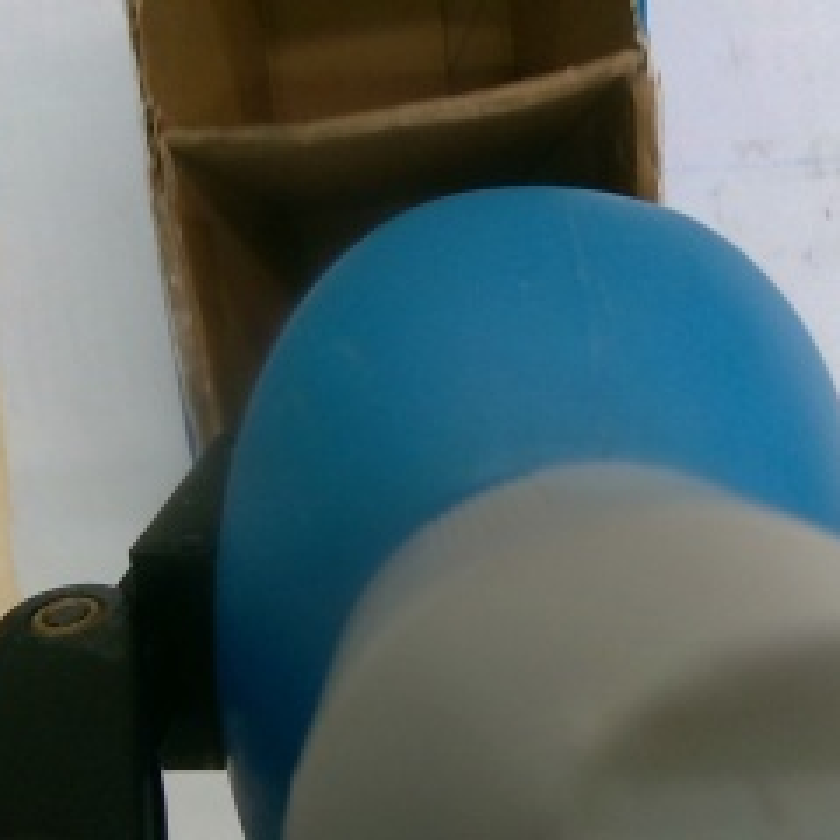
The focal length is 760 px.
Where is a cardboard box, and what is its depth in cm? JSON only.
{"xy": [267, 148], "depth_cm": 15.9}
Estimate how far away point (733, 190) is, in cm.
31.2
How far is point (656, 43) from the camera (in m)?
0.306
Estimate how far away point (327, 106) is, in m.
0.305
